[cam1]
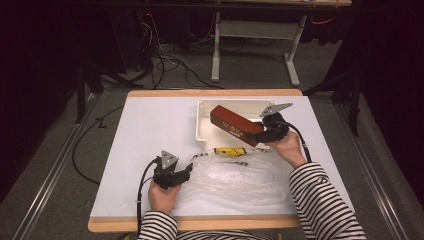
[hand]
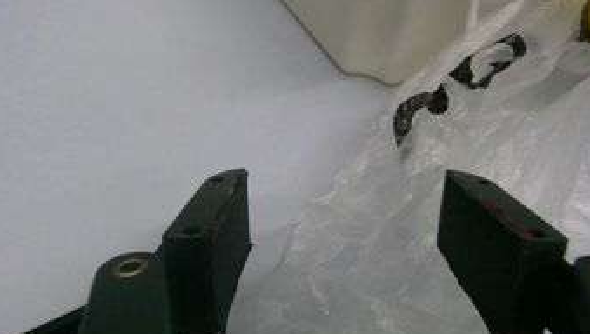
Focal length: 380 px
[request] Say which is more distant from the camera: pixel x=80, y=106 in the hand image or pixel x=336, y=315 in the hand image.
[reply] pixel x=80, y=106 in the hand image
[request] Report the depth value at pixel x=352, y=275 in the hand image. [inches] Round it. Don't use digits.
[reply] five inches
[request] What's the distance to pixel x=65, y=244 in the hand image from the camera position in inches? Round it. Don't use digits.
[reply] five inches
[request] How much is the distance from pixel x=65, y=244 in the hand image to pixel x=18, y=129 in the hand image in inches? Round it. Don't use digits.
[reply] two inches
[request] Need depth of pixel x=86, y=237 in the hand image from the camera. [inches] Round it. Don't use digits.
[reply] five inches
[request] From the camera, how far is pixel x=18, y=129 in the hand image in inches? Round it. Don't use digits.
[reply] six inches
